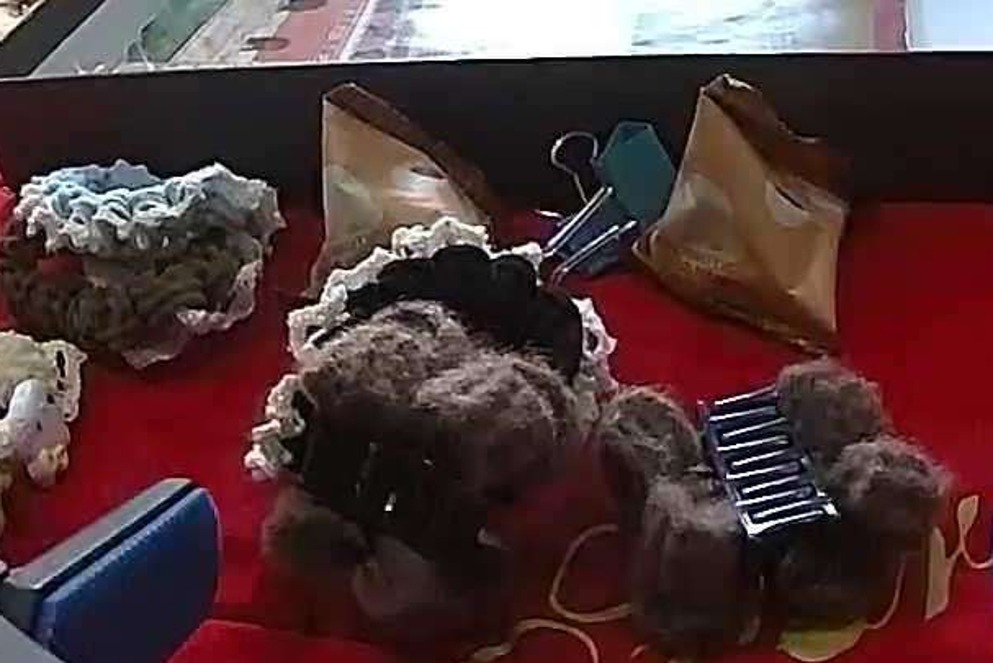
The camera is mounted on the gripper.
**I'd like to know the width of the brown fuzzy hair clip at pixel 777,503. Round it. Answer in a sentence.**
A gripper closing on the brown fuzzy hair clip at pixel 777,503 needs an opening of about 5 cm.

**How far does the camera sit from the black box? Round it. Answer in a sentence.**
From where the picture was taken, the black box is about 27 cm away.

**The brown fuzzy hair clip at pixel 777,503 — depth? Round it. Answer in a sentence.**
In camera coordinates, the brown fuzzy hair clip at pixel 777,503 has a depth of 19 cm.

